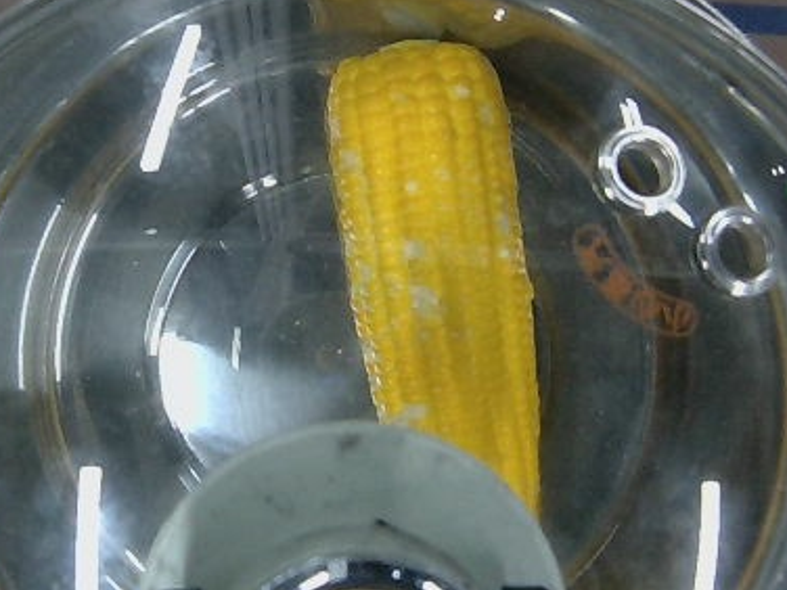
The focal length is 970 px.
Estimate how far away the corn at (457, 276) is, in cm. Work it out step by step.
Actual span ≈ 4.8 cm
Endpoints: (350, 291), (524, 268)
Span in the image = √((524 − 350)² + (291 − 268)²) = 176 px
Distance from the camera = focal length × actual span ÷ span in the image = 970 × 4.8 ÷ 176 = 26.5 cm
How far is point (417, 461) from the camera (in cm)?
15.5
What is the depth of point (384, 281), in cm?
26.3
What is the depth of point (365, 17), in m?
0.24
